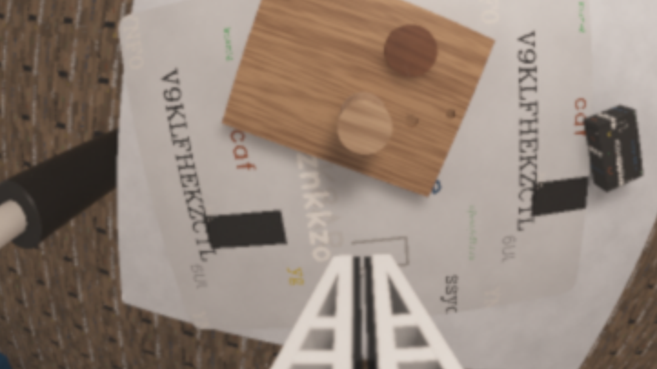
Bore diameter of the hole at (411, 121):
0.012 m
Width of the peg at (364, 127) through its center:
0.039 m
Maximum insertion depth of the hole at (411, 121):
0.005 m
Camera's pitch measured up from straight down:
20°
